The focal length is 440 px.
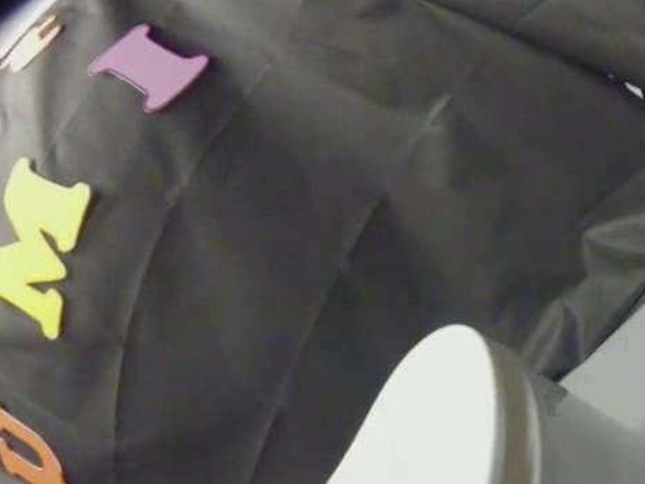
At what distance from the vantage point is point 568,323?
0.854 meters

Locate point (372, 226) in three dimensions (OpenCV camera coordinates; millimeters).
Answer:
(103, -36, 934)

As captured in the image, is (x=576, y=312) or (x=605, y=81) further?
(x=576, y=312)

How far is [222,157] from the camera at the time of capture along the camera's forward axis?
928 millimetres

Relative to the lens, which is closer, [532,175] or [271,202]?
[532,175]

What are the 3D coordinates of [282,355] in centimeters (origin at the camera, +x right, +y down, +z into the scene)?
(-9.9, 27.8, 97.6)

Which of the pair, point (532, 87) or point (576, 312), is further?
point (576, 312)

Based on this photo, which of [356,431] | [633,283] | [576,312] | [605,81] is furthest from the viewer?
[356,431]

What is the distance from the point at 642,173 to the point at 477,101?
14.19 inches

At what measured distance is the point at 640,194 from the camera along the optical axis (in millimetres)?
696

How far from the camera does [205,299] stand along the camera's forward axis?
3.163 ft

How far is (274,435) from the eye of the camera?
1000mm

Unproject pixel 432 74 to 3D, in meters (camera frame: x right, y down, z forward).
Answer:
(0.168, -0.376, 0.793)

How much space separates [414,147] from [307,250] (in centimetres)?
32.0

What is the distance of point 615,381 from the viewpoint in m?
0.636

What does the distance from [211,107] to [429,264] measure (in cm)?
64.4

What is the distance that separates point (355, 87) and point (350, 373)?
2.317 feet

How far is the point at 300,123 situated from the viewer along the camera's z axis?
0.910 m

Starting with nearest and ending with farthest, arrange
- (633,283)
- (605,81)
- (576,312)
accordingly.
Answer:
(605,81), (633,283), (576,312)

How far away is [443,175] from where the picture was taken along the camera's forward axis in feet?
2.843

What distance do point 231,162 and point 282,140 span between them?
117 millimetres

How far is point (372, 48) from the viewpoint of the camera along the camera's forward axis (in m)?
0.798

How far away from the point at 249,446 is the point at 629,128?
1165 millimetres
